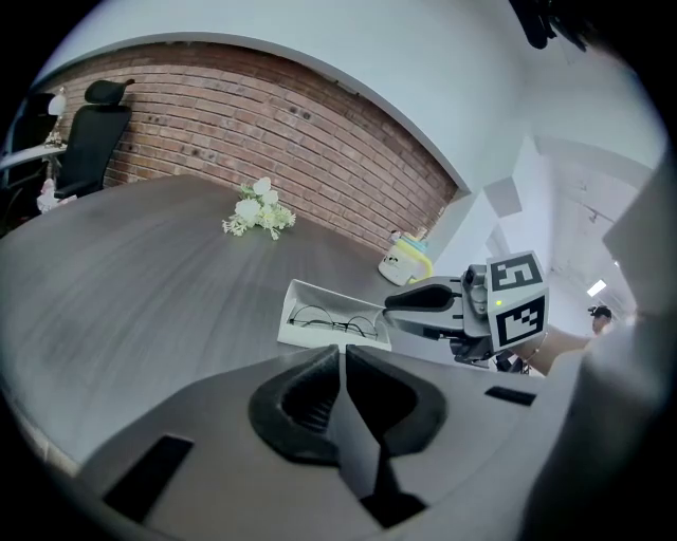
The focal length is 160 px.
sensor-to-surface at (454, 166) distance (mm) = 703
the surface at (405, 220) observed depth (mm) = 966
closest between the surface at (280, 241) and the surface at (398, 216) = surface at (280, 241)
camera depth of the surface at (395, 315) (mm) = 194
